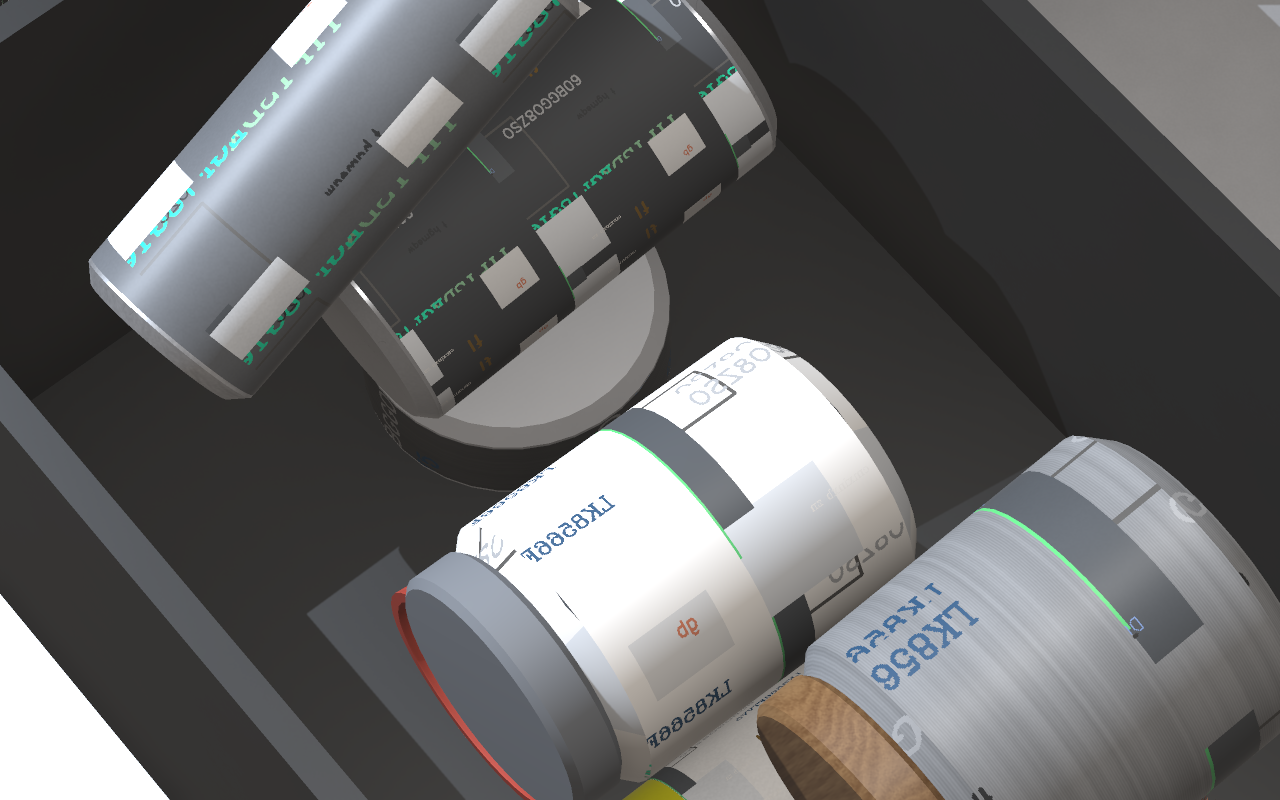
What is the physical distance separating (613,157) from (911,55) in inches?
3.18

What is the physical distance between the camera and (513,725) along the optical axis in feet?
3.587

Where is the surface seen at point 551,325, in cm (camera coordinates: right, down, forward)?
(-2.3, -1.9, 118.9)

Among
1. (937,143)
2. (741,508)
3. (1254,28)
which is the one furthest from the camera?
(1254,28)

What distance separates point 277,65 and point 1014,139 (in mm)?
186

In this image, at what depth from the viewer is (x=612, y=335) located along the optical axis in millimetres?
1222

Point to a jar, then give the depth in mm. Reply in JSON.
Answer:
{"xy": [662, 572], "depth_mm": 1077}

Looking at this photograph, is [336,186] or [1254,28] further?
[1254,28]

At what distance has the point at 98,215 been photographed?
1.207 metres

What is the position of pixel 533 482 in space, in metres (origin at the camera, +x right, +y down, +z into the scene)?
(-0.026, 0.020, 1.103)

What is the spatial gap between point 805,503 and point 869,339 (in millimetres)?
177

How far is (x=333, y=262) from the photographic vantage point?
3.686 ft

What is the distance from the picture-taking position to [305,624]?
4.014 ft

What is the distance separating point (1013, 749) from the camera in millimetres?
1045

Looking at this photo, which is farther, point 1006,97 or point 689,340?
point 689,340

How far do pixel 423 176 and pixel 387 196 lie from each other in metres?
0.011

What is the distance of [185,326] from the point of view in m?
1.115

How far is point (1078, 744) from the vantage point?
3.440 ft
